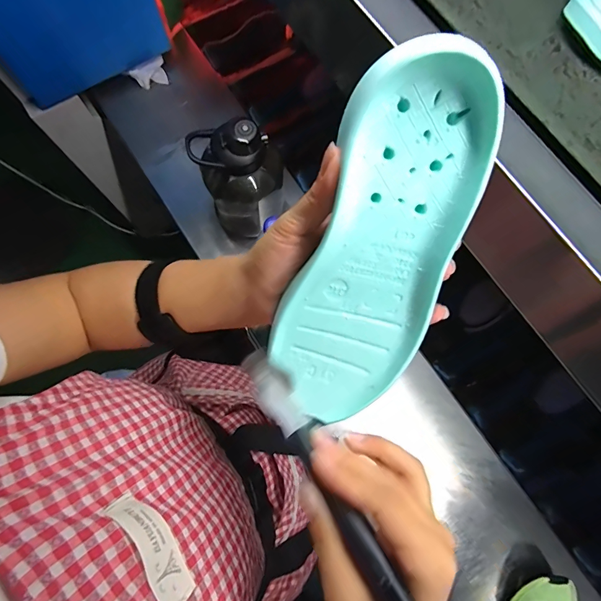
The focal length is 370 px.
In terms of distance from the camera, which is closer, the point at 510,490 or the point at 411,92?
the point at 411,92

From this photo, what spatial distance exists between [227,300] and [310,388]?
8.2 cm

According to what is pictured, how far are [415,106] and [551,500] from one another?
2.607ft

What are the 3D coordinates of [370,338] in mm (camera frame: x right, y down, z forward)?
(44, 24, 235)

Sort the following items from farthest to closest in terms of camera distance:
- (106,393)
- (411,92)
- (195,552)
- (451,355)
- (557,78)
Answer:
1. (451,355)
2. (557,78)
3. (106,393)
4. (195,552)
5. (411,92)

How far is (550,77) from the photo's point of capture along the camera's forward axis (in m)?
0.297

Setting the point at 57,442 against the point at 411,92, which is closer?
the point at 411,92

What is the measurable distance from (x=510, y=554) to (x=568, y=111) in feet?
2.151

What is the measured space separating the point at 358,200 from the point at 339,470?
0.141m

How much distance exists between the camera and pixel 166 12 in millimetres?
757

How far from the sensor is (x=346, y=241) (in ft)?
0.674

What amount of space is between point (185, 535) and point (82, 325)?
16.5 centimetres

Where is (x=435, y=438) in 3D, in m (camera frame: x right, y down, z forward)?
(0.230, 0.234, 0.632)

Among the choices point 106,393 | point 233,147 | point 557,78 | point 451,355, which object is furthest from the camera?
point 451,355

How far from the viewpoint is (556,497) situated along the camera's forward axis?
681 mm

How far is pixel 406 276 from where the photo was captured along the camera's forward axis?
0.701 feet

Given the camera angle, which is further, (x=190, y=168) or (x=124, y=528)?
(x=190, y=168)

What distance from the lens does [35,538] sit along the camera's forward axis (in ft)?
0.537

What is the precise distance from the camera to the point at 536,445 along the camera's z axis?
0.713m

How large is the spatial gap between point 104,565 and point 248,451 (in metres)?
0.243

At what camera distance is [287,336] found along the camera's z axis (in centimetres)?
23.7

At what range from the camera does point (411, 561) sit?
172 mm

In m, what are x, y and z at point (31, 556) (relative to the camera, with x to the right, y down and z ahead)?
(-0.114, 0.109, 0.158)
